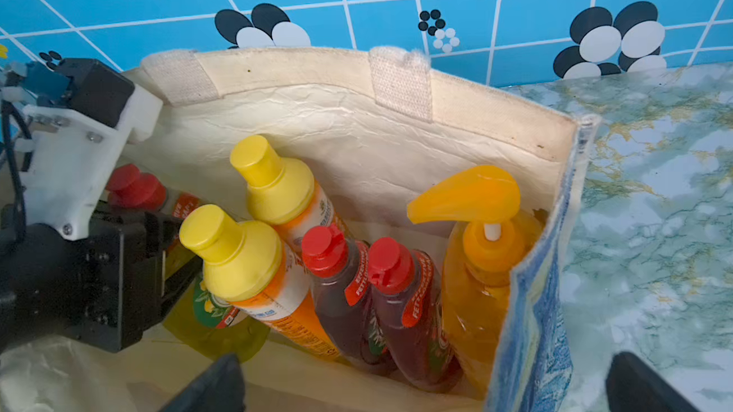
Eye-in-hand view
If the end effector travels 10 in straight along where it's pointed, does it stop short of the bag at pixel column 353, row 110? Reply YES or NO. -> NO.
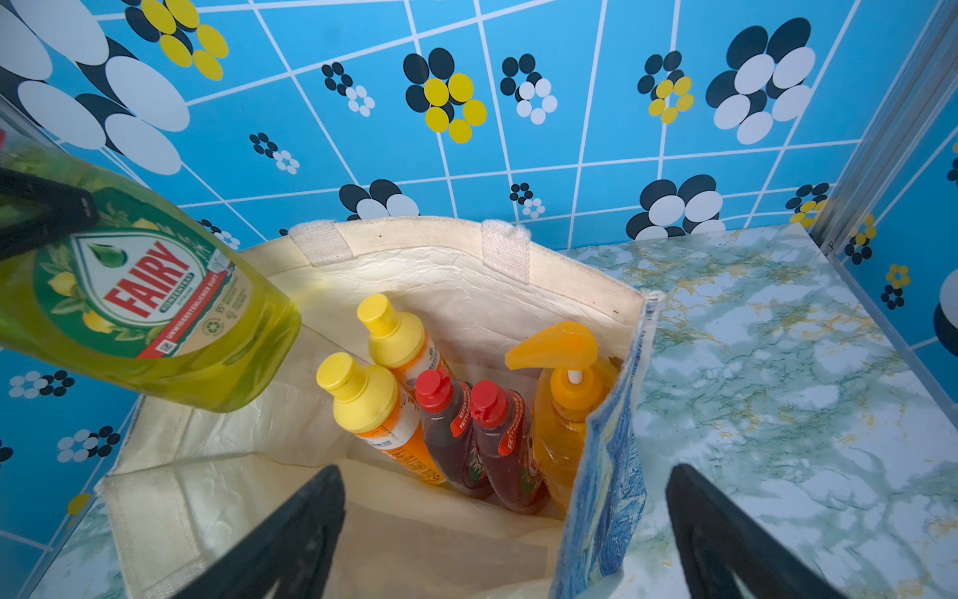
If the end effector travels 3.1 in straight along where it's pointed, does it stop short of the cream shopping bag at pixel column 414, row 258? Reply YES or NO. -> YES.
